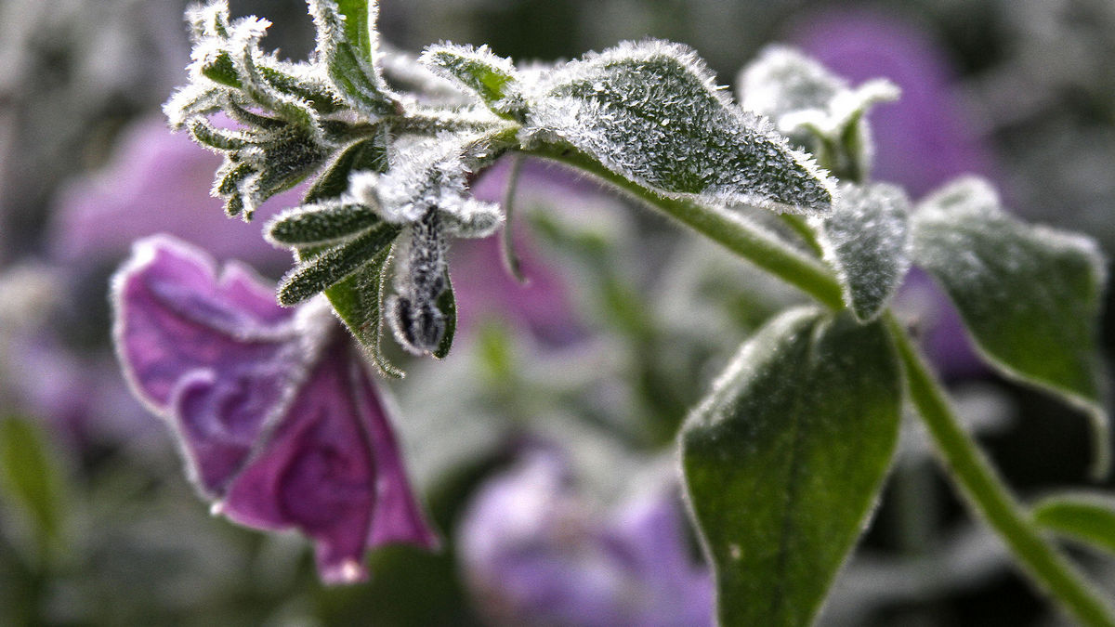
[request] Find which of pixel [225, 464] and pixel [659, 137] lies farther from the camera.
[reply] Pixel [225, 464] is more distant.
[request] How far from the camera would you say the plant stem at [721, 230] is?
[reply] Maybe 0.17 metres.
[request] Please compare the purple flower at [264, 404] and pixel [345, 96] and say which is nearer to the camera.
[reply] Pixel [345, 96].
[request] how about pixel [535, 106], is it farther than 0.38 metres from the camera
[reply] Nope.
[request] I'm wondering how far the plant stem at [721, 230] is from the purple flower at [264, 404].
[reply] Best guess: 0.05 metres.
